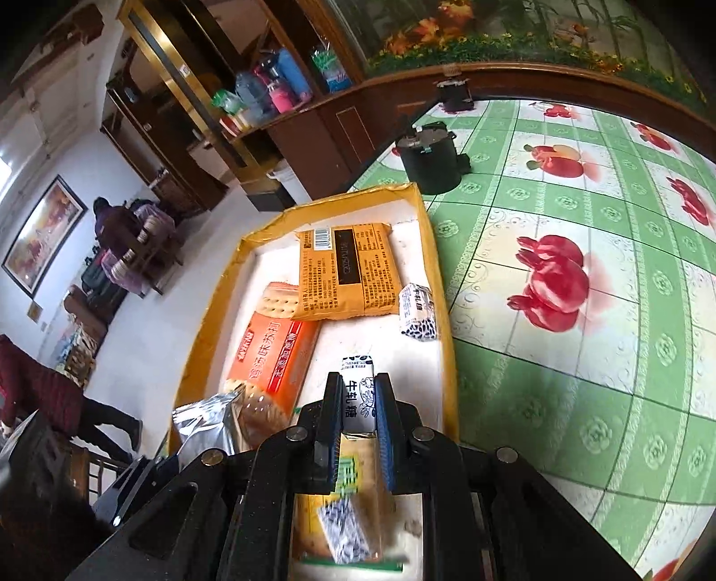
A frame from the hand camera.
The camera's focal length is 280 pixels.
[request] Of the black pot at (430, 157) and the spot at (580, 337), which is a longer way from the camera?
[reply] Looks like the black pot at (430, 157).
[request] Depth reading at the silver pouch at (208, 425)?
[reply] The depth is 13.4 centimeters.
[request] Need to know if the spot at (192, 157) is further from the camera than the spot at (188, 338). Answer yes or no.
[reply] Yes
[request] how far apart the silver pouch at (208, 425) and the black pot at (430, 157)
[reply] Around 27.8 centimeters, point to point.
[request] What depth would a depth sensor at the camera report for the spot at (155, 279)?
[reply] Depth: 248.9 centimeters.
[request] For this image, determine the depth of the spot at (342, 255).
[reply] About 20.1 centimeters.
